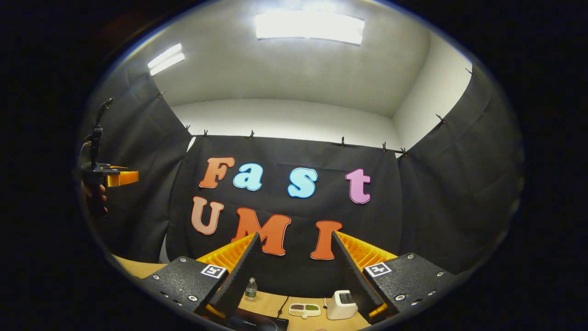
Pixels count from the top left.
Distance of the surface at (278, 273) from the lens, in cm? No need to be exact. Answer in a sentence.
The surface at (278, 273) is at a depth of 63 centimeters.
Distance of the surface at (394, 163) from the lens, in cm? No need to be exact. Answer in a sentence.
The surface at (394, 163) is at a depth of 87 centimeters.
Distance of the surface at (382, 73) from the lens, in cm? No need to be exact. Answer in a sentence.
The surface at (382, 73) is at a depth of 134 centimeters.
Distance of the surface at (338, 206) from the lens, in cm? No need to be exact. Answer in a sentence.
The surface at (338, 206) is at a depth of 79 centimeters.
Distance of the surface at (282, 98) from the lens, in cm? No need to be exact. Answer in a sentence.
The surface at (282, 98) is at a depth of 219 centimeters.
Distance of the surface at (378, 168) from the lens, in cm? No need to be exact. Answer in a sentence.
The surface at (378, 168) is at a depth of 88 centimeters.
